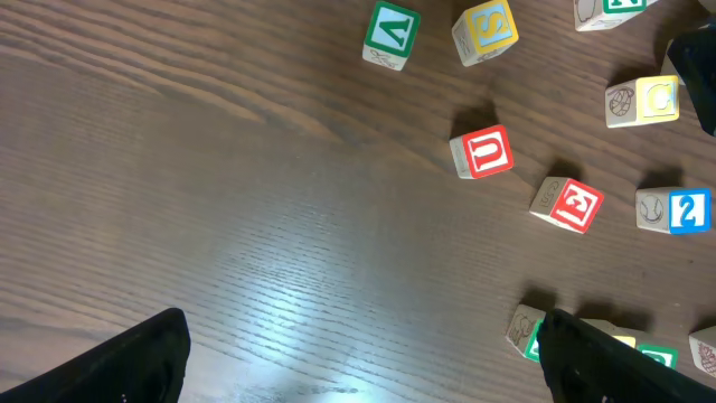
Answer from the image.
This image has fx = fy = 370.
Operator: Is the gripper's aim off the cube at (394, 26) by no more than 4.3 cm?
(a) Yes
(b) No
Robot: (b) No
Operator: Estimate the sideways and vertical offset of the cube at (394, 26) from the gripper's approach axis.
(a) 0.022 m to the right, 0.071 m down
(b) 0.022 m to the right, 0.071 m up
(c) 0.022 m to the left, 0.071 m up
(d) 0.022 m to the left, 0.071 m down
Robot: (b) 0.022 m to the right, 0.071 m up
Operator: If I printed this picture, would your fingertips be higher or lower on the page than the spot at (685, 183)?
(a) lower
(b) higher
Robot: (a) lower
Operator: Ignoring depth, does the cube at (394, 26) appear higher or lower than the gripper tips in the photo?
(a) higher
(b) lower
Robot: (a) higher
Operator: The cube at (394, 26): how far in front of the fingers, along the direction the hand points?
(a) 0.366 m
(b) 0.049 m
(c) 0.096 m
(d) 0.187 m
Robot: (d) 0.187 m
